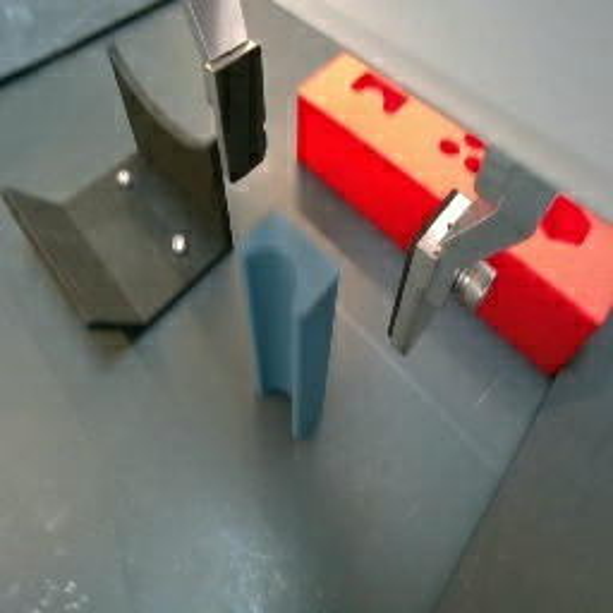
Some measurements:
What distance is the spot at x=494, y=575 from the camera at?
172 mm
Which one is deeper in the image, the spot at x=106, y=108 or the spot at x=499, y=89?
the spot at x=106, y=108
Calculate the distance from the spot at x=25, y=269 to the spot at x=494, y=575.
330 mm
